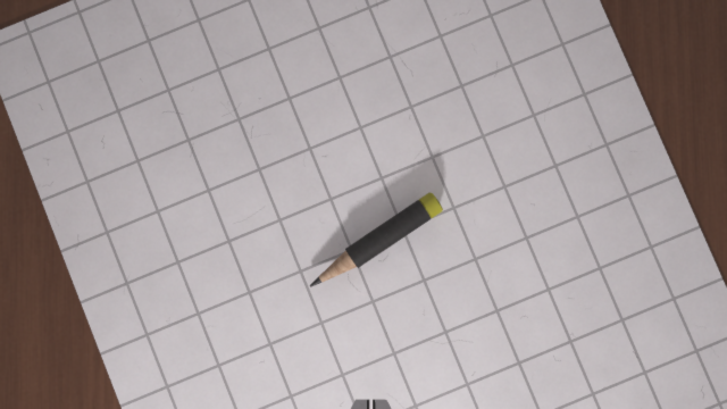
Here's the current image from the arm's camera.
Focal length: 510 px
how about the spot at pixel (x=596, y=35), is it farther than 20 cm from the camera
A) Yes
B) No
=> A
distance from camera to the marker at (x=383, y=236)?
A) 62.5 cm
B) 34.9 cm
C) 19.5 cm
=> B
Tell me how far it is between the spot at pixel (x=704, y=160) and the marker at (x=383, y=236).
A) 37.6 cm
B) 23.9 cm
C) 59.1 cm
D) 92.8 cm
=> B
